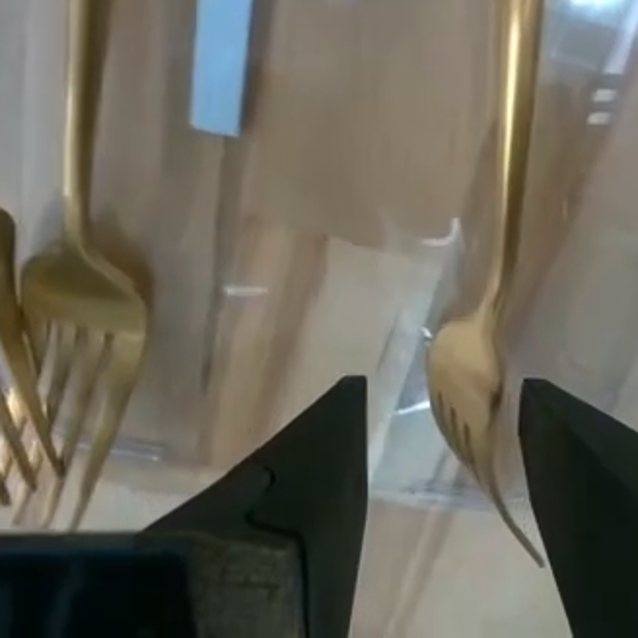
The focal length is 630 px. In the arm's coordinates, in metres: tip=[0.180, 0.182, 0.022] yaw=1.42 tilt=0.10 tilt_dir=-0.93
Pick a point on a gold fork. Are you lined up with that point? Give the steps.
Gold fork: pixel (465, 360)
Spot straight below the gripper: (445, 326)
Gap right in the picture ~ 0.004 m
Gap up in the picture ~ -0.006 m
Picture right, in the arm's axes = (cos(yaw), sin(yaw)) = (cos(1.42), sin(1.42)) = (0.150, 0.989)
Picture up, in the arm's axes = (-sin(yaw), cos(yaw)) = (-0.989, 0.150)
Move = gap right * picture right + gap up * picture up = 0.004 * (0.150, 0.989) + (-0.006) * (-0.989, 0.150) = (0.007, 0.003) m
Target = tip + move = (0.180, 0.182) + (0.007, 0.003) = (0.187, 0.185) m
Length of the move = sqrt(0.007**2 + 0.003**2) = 0.008 m
Lined up (within 0.02 m)? 0.008 < 0.02, so yes
